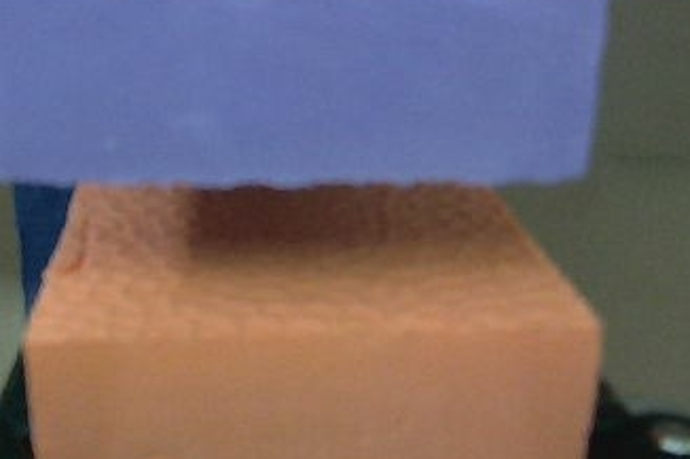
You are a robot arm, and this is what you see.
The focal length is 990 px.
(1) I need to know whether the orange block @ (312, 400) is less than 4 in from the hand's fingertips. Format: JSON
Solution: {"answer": true}
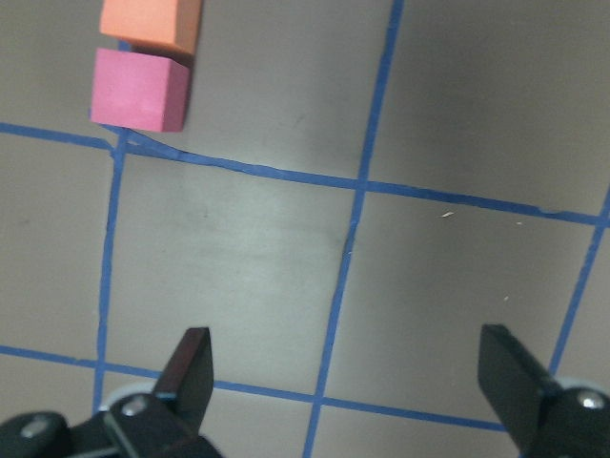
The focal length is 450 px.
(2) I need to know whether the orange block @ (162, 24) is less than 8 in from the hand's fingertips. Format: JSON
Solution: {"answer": false}
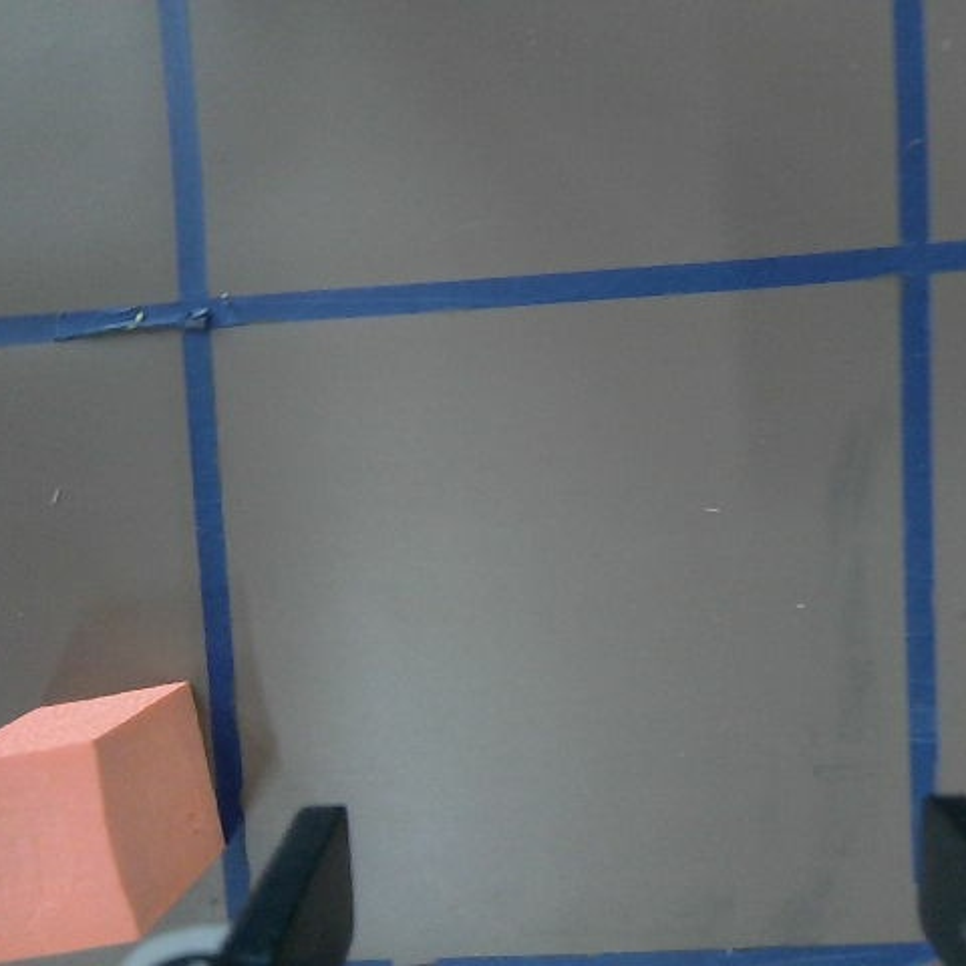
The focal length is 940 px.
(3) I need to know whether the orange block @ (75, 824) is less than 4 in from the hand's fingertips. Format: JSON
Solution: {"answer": false}
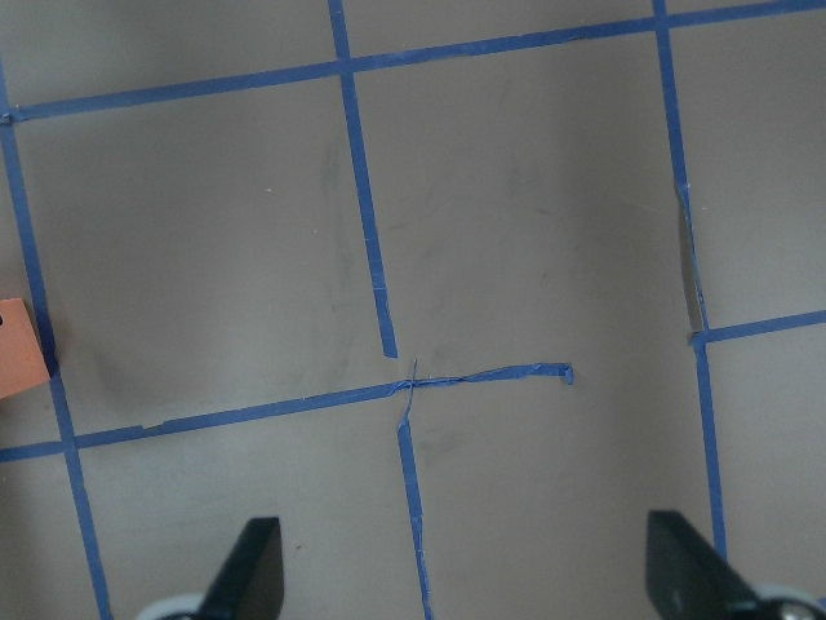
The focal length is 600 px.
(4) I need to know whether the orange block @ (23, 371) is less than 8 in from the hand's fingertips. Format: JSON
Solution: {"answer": false}
